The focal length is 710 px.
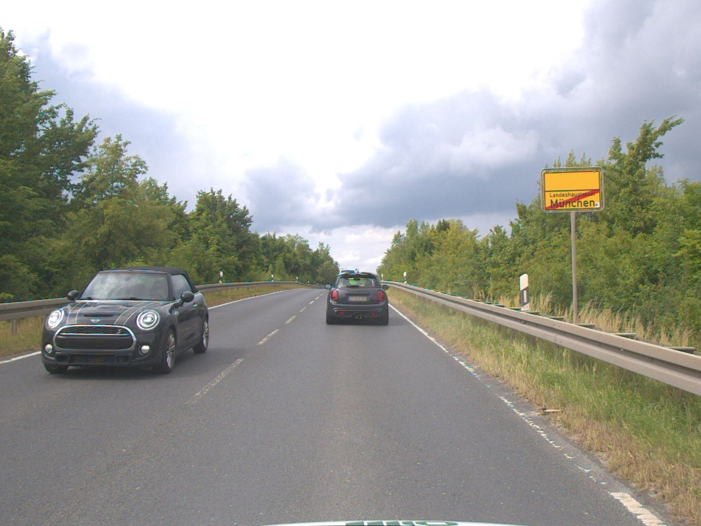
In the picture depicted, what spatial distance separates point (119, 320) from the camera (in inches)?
404

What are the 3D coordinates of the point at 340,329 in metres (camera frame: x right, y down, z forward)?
(-0.25, 1.63, 18.22)

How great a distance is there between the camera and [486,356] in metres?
11.2

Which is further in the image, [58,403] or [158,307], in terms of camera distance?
[158,307]

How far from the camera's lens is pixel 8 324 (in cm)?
1386

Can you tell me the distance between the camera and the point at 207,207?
6249 centimetres

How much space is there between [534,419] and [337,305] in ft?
38.7

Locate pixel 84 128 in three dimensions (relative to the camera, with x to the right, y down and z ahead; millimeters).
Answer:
(-9577, -4617, 25674)

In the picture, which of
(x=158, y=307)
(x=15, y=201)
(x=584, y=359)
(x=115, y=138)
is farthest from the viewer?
(x=115, y=138)

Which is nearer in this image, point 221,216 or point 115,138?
point 115,138

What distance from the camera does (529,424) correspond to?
6777 mm

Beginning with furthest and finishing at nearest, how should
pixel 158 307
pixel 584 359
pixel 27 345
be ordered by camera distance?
pixel 27 345 → pixel 158 307 → pixel 584 359

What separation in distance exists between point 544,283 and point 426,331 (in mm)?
3229

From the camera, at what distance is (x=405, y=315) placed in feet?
77.0

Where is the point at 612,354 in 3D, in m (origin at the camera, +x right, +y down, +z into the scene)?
(2.75, 0.91, 7.37)

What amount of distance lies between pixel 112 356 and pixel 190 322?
1319 millimetres

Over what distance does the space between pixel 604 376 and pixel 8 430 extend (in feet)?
20.2

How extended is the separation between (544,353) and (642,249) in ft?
20.7

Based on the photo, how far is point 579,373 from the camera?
29.0 feet

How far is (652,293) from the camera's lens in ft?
51.4

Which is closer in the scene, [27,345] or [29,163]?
[27,345]

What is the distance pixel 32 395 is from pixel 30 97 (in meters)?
18.6

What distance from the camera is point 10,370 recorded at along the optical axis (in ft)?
34.1
